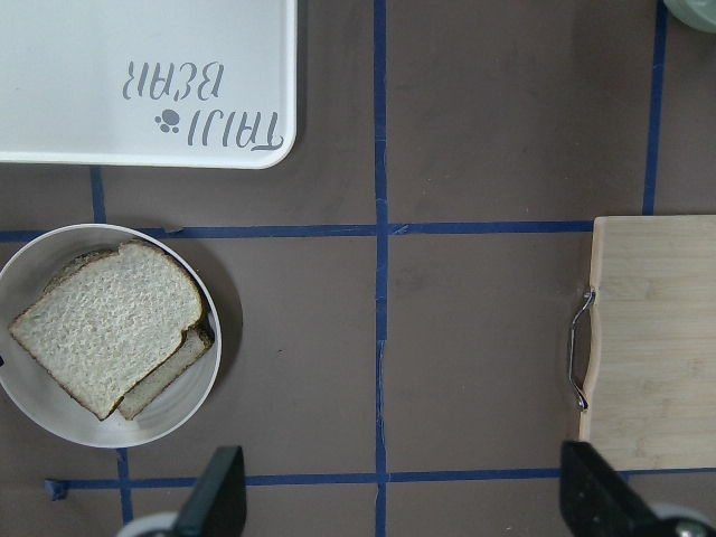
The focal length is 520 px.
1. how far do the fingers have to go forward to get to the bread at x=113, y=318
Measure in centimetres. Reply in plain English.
In the pointing direction, the distance still to close between the jaws and the bread at x=113, y=318 is 27.1cm.
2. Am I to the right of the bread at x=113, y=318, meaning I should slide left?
Yes.
